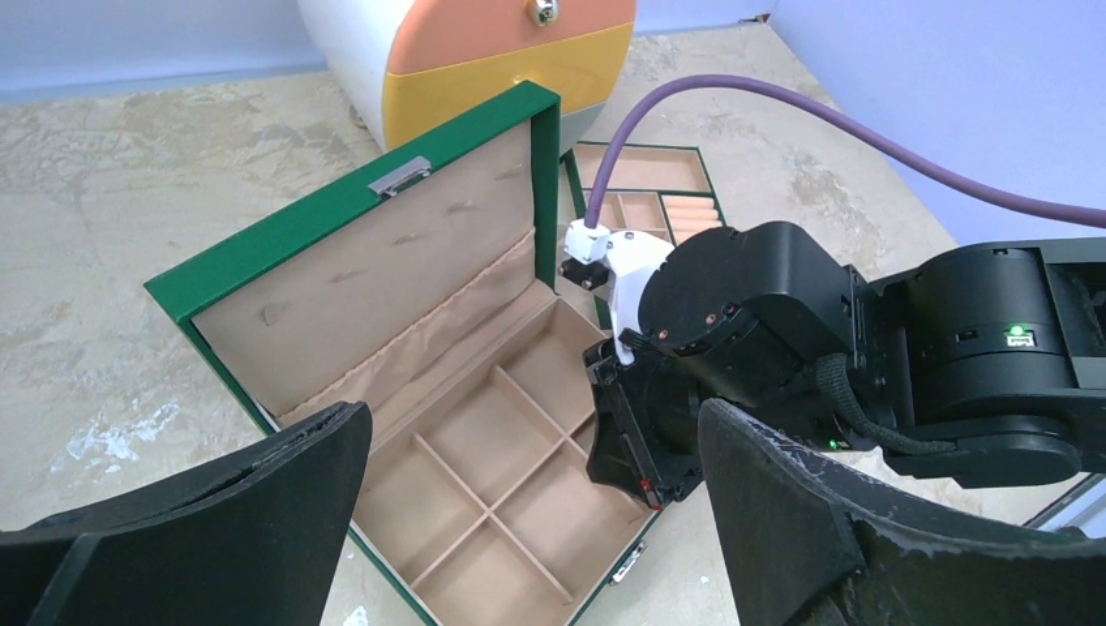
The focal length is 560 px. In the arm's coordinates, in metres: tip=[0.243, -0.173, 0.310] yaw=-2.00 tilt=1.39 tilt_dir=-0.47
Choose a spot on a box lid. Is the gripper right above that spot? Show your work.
Box lid: pixel (393, 235)
Going straight down, the gripper lands at: (460, 567)
Gap right in the picture ≈ -0.060 m
Gap up in the picture ≈ 0.140 m
Picture right, in the arm's axes = (cos(yaw), sin(yaw)) = (cos(-2.00), sin(-2.00)) = (-0.416, -0.909)
Picture up, in the arm's axes = (-sin(yaw), cos(yaw)) = (0.909, -0.416)
Move = gap right × picture right + gap up × picture up = -0.060 × (-0.416, -0.909) + 0.140 × (0.909, -0.416) = (0.152, -0.004) m
Goal = tip + move = (0.243, -0.173) + (0.152, -0.004) = (0.395, -0.177) m
Distance to move = √(0.152² + (-0.004)²) = 0.152 m
Lined up (within 0.02 m)? 0.152 ≥ 0.02, so no
